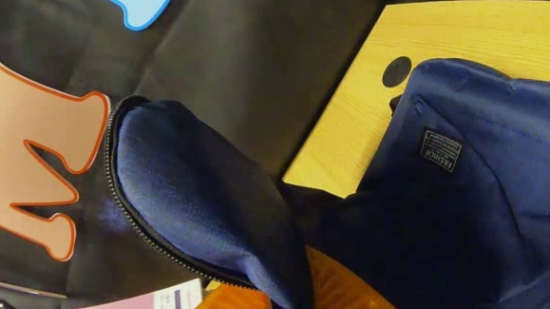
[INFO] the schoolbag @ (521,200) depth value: 17.7 centimetres
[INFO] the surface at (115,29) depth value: 42.2 centimetres
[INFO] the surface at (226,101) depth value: 53.1 centimetres
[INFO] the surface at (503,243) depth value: 17.3 centimetres
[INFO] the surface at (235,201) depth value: 11.2 centimetres
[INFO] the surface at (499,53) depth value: 28.5 centimetres
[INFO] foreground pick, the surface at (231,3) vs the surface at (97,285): the surface at (231,3)
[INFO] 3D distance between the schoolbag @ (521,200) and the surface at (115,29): 59.4 centimetres
